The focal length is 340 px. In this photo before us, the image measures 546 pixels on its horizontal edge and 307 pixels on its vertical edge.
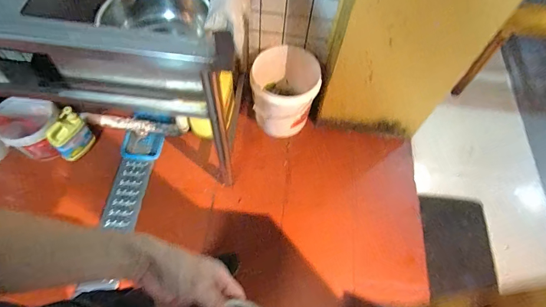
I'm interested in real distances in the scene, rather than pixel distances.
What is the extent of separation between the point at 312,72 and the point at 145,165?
884mm

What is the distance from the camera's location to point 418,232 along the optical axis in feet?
4.793

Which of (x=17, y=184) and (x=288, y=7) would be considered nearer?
(x=288, y=7)

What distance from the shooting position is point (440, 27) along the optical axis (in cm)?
116.7

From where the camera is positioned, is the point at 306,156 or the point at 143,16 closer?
the point at 143,16

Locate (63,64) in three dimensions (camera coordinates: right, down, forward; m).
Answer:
(-0.576, -0.246, 0.929)

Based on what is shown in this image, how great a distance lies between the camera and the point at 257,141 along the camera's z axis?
1558mm

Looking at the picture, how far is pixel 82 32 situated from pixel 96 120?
0.897 m

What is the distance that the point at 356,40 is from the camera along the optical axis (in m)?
1.267

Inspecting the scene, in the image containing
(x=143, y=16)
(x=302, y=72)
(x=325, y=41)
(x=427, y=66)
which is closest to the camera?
(x=143, y=16)

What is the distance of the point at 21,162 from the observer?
145.9cm

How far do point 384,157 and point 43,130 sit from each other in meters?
1.437

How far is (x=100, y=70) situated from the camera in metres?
0.954

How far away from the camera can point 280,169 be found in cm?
154.6

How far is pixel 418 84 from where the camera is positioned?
1.390m

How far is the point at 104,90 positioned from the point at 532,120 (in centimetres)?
228.9

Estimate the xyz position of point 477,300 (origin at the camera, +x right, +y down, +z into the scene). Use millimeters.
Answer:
(239, 172, 395)

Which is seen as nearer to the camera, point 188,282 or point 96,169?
point 188,282

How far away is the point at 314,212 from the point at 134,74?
94.4 centimetres

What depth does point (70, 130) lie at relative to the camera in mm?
1342

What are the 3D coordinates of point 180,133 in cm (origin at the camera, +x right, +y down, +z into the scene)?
(-42.8, -9.2, 156.3)

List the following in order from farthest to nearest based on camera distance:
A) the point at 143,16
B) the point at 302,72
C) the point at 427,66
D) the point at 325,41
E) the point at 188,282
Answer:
1. the point at 302,72
2. the point at 325,41
3. the point at 427,66
4. the point at 143,16
5. the point at 188,282

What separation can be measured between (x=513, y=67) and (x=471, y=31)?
3.437ft
